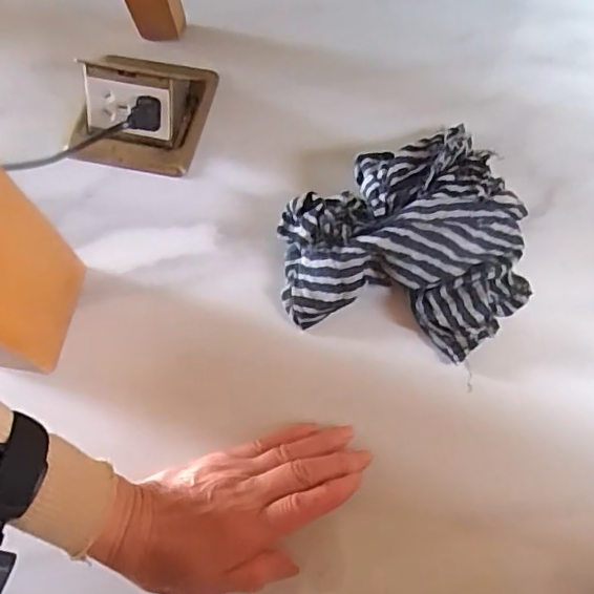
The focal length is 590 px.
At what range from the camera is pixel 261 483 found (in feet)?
1.22

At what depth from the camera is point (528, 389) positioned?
0.43 metres

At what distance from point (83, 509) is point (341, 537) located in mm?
164

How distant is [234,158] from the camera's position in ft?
1.65

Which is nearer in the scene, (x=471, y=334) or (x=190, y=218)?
(x=471, y=334)

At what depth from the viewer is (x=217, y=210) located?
0.49 meters

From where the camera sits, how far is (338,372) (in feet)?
1.42

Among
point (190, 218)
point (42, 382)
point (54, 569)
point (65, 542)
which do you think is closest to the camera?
point (65, 542)

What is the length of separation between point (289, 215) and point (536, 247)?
19.5 cm

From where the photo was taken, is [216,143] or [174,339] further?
[216,143]

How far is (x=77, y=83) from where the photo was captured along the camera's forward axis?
1.747 feet

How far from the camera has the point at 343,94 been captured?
0.53m

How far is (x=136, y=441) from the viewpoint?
0.41m

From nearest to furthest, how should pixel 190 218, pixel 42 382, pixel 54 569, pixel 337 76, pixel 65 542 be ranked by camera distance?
pixel 65 542 < pixel 54 569 < pixel 42 382 < pixel 190 218 < pixel 337 76

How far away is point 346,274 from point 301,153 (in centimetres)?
13.6

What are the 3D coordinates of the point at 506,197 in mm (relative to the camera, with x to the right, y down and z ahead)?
(159, -75, 451)

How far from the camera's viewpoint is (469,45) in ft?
1.78

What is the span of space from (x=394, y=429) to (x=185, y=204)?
246mm

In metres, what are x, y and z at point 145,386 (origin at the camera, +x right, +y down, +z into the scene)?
(-0.111, 0.065, 0.433)

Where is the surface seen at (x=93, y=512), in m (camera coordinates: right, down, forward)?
(-0.119, 0.127, 0.348)

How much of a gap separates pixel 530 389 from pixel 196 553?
0.26 m

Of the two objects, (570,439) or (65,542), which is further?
(570,439)

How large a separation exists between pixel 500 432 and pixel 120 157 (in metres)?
0.37
